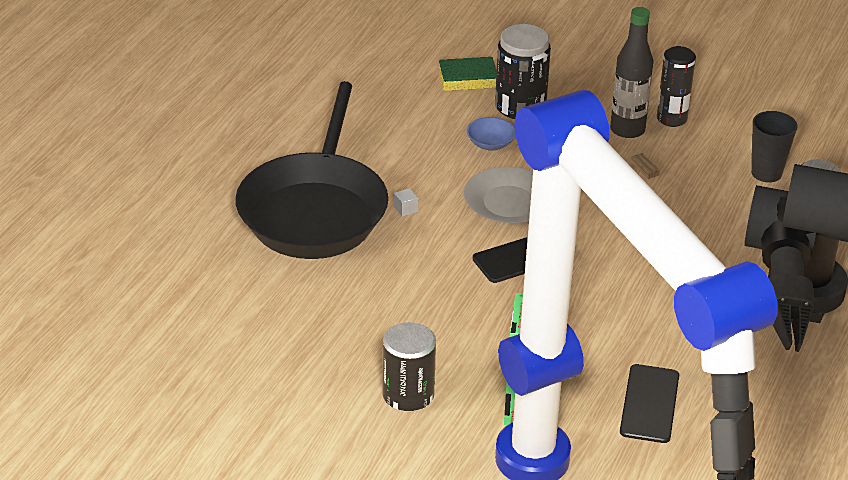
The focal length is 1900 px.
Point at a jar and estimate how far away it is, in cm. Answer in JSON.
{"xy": [522, 68], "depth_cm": 315.5}
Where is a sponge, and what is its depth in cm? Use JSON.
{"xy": [467, 73], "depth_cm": 328.8}
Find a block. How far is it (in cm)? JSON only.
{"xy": [405, 202], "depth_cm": 300.1}
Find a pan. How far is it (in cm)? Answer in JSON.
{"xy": [313, 198], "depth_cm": 304.1}
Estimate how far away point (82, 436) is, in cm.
262.2
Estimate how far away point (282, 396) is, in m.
2.693
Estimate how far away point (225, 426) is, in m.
2.644
